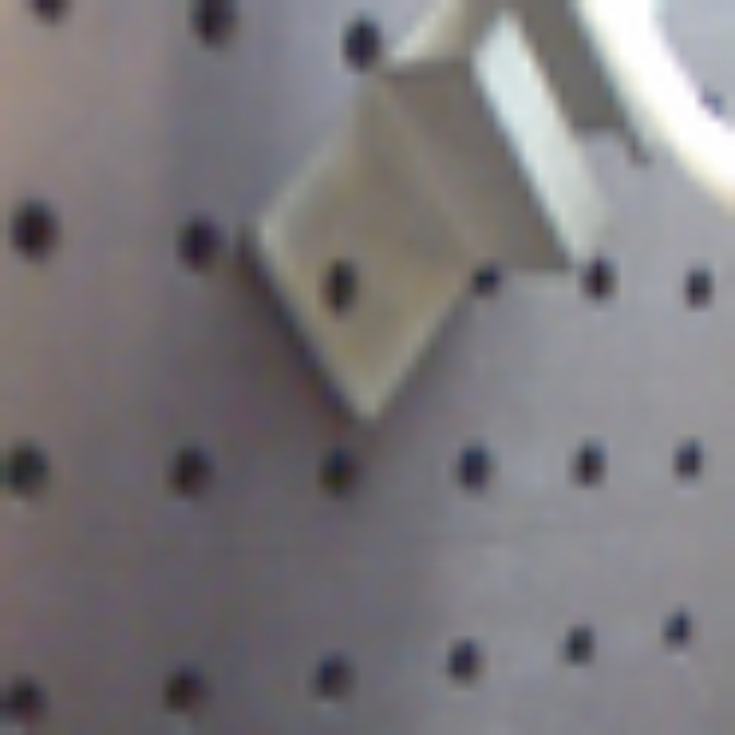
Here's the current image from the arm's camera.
1. which is deeper the spot at (681, 278) or the L-shaped metal bracket at (480, 148)
the spot at (681, 278)
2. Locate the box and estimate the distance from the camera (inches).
box not visible
